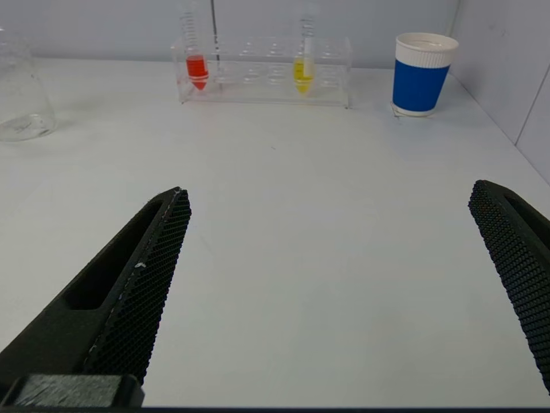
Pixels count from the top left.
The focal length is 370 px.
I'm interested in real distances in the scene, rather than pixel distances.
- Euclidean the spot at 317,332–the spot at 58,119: 44.3 cm
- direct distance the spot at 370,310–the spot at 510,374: 9.1 cm
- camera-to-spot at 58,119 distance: 49.7 cm
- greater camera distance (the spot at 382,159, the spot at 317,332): The spot at 382,159
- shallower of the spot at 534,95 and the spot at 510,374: The spot at 510,374
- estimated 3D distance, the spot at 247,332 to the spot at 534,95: 40.1 cm
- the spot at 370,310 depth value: 25.3 cm
